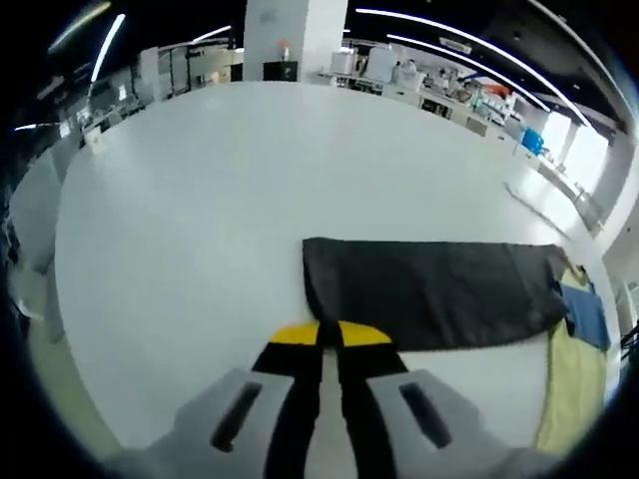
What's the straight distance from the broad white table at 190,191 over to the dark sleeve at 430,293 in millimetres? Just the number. 273
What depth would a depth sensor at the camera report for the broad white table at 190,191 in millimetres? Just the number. 212
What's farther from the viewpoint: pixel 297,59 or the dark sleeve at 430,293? pixel 297,59
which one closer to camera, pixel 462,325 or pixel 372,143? pixel 462,325
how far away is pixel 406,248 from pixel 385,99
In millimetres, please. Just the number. 869
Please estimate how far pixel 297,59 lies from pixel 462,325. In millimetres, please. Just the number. 2301
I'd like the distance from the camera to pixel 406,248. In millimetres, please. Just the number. 182
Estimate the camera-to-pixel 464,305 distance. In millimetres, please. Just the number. 145
